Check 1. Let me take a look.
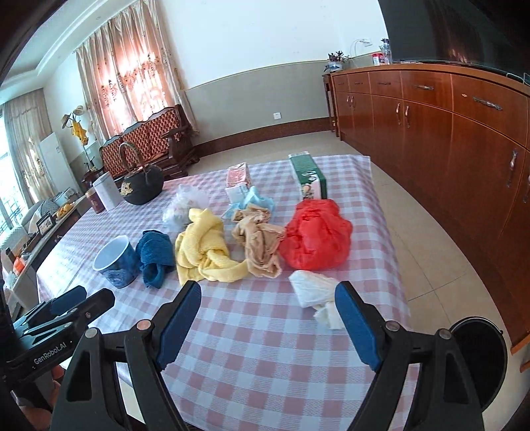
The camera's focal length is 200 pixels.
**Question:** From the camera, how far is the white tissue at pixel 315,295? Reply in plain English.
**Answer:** It's roughly 0.15 m from the lens.

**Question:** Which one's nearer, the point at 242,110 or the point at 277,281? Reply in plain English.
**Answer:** That would be the point at 277,281.

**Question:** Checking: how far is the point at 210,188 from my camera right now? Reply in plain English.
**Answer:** About 0.46 m.

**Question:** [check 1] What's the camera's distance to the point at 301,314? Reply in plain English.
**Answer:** Roughly 0.17 m.

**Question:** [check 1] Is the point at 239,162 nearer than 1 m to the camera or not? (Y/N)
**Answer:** N.

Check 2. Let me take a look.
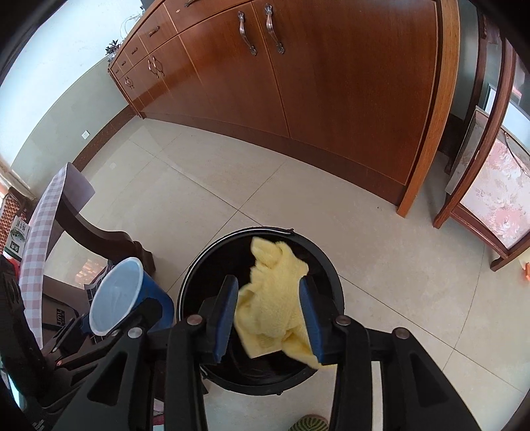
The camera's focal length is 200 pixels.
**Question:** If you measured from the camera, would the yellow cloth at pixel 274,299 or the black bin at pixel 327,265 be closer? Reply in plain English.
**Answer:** The closer one is the yellow cloth.

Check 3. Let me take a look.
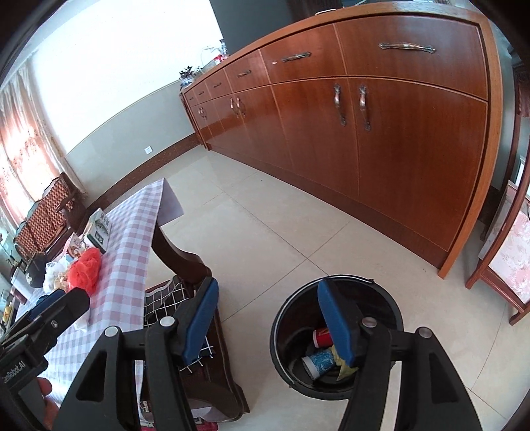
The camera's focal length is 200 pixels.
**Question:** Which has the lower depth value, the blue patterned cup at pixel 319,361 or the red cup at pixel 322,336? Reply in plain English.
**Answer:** the blue patterned cup

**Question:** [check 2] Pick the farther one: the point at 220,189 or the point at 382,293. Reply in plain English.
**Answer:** The farther one is the point at 220,189.

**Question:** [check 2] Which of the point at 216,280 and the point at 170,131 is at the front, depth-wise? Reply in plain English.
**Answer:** The point at 216,280.

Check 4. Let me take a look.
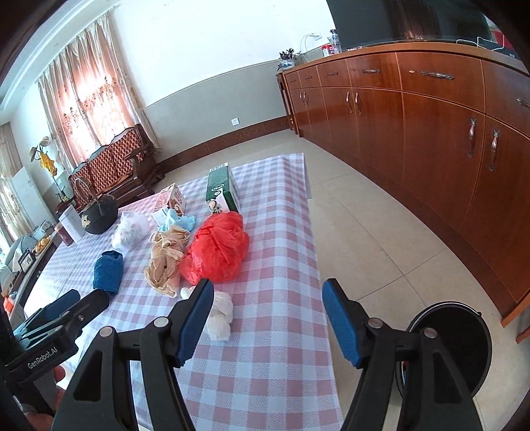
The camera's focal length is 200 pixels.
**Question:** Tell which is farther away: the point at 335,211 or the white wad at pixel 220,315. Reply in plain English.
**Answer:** The point at 335,211 is the farther one.

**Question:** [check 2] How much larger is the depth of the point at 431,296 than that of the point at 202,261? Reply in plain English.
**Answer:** Roughly 0.07 m.

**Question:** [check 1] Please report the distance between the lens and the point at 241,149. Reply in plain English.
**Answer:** 2.45 m from the camera.

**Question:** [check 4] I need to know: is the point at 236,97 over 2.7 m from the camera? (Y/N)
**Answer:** N.

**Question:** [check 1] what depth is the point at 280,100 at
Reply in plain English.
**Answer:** I'd say 2.17 m.

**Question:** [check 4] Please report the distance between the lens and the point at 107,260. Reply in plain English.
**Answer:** Roughly 0.26 m from the viewpoint.

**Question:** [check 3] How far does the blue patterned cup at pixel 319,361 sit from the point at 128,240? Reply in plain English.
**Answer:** Straight line: 0.49 m.

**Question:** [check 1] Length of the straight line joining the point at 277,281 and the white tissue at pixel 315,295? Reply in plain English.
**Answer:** Close to 0.06 m.

